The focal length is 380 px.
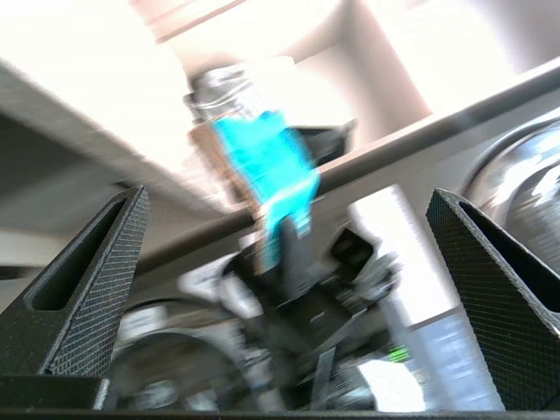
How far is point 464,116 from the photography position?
30.61 inches

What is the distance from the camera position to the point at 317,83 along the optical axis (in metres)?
1.157

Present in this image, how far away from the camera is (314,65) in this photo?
1.171m

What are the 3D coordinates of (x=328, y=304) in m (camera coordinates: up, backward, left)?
(-0.074, -0.299, -0.037)

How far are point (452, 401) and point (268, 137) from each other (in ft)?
2.276

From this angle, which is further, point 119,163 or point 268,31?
point 268,31

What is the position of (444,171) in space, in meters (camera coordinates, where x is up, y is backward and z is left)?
(0.077, -0.785, -0.331)

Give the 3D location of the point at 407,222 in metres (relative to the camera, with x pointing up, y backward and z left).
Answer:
(-0.025, -0.775, -0.253)

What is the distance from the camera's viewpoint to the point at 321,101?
1.143 metres

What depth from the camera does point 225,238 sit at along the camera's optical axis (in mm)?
870

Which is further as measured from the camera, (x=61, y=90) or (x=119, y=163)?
(x=119, y=163)

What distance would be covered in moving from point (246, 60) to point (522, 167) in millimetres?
816

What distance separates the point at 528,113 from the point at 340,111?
0.482 meters

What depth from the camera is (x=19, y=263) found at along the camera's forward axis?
76.5 cm

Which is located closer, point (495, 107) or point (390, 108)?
point (495, 107)

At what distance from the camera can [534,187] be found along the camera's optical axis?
0.760 metres

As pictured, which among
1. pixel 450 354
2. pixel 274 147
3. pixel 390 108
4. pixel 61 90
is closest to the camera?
pixel 274 147

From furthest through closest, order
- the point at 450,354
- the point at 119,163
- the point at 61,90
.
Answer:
the point at 450,354
the point at 119,163
the point at 61,90

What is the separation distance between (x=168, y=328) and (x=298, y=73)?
0.824m

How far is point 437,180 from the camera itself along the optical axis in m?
0.780

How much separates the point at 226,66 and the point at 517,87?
0.778m

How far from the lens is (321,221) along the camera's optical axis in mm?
807

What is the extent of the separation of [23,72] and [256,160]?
7.87 inches
